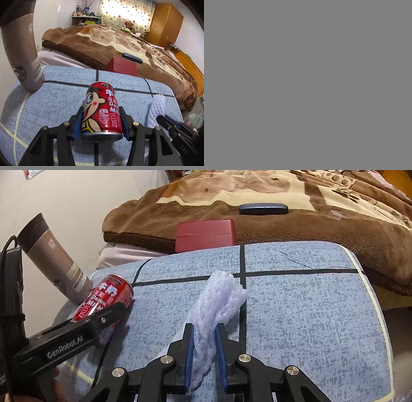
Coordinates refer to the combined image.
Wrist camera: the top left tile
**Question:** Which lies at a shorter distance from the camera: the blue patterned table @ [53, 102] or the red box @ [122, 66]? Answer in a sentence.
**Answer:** Weighing the blue patterned table @ [53, 102] against the red box @ [122, 66] for camera distance, the nearer is the blue patterned table.

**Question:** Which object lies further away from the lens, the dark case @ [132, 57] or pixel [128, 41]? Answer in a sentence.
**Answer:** Comparing the dark case @ [132, 57] with pixel [128, 41], the object at greater depth is pixel [128, 41].

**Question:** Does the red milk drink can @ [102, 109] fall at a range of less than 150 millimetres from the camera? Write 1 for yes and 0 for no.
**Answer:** 1

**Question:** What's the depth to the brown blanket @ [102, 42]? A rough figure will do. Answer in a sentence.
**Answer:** In camera coordinates, the brown blanket @ [102, 42] has a depth of 487 millimetres.

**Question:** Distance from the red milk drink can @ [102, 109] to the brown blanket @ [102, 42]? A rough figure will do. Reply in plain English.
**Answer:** Straight-line distance, the brown blanket @ [102, 42] to the red milk drink can @ [102, 109]: 532 millimetres.

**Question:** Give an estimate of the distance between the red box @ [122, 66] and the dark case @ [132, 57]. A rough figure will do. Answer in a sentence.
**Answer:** The vector from the red box @ [122, 66] to the dark case @ [132, 57] has a length of 244 millimetres.

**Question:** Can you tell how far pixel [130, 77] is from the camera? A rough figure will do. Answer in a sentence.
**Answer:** The picture puts pixel [130, 77] at a depth of 223 millimetres.

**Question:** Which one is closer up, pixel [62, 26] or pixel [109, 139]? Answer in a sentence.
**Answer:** Weighing pixel [62, 26] against pixel [109, 139] for camera distance, the nearer is pixel [109, 139].

